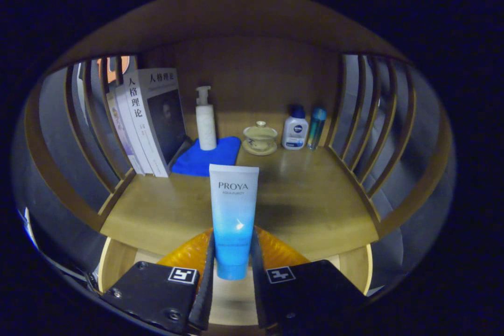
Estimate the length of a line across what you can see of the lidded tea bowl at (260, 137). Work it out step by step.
True size ≈ 7.4 cm
Edges: (244, 138), (276, 138)
Size in the image = 276 − 244 = 32 px
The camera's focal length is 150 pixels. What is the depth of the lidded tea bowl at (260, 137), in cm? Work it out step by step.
Distance = focal length × true size ÷ size in the image = 150 × 7.4 ÷ 32 = 34.7 cm
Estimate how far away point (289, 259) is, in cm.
7.9
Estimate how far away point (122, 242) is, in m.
0.164
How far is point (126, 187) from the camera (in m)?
0.273
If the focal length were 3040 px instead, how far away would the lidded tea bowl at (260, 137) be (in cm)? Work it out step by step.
Distance = focal length × true size ÷ size in the image = 3040 × 7.4 ÷ 32 = 703.0 cm
